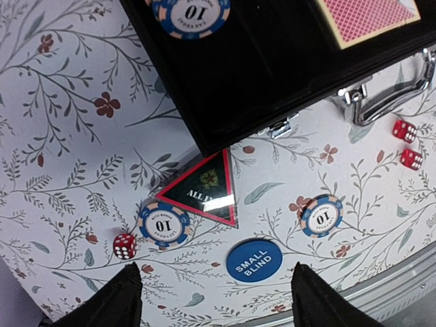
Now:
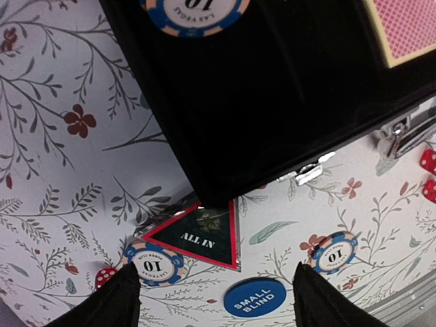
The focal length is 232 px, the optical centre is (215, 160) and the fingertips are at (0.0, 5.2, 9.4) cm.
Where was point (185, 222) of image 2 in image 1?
[190, 180]
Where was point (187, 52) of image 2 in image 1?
[188, 49]
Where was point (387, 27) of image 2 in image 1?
[337, 18]
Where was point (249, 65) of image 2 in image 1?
[232, 56]
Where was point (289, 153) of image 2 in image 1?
[263, 112]
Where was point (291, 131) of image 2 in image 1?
[263, 98]
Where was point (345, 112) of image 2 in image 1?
[303, 82]
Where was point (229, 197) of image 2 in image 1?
[222, 146]
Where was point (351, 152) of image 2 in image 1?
[323, 122]
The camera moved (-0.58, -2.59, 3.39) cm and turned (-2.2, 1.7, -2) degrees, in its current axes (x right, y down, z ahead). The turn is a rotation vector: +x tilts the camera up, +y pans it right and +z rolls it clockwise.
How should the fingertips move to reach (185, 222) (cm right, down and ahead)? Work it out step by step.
In image 1: (190, 180)
Lens distortion: small
Without the rotation = (190, 180) rotated by (2.2, -1.7, 2) degrees = (183, 170)
Shift in y = 170 - 222 = -52 px
Pixels from centre = 170 - 160 = 10 px
Depth = (focal length · move down - pixels from centre · move ahead) / shift = (232 · (-2.59) - 10 · 3.39) / (-52) = (-600.88 - 33.9) / (-52) = -634.78 / (-52) = 12.2 cm
Right of the camera ≈ -1.7 cm
Down from the camera ≈ 3.4 cm
Offset = (right, down, depth) - fingertips = (-1.7, 3.4, 12.2) - (0.0, 5.2, 9.4) = (-1.7, -1.8, 2.8) cm
Between the fingers? no
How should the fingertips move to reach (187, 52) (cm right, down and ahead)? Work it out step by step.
In image 1: (188, 49)
Lens distortion: too large to triangulate
Estimated depth ≈ 8.8 cm
Right of the camera ≈ -1.2 cm
Down from the camera ≈ -4.4 cm
Offset = (right, down, depth) - fingertips = (-1.2, -4.4, 8.8) - (0.0, 5.2, 9.4) = (-1.2, -9.6, -0.6) cm
Between the fingers? no
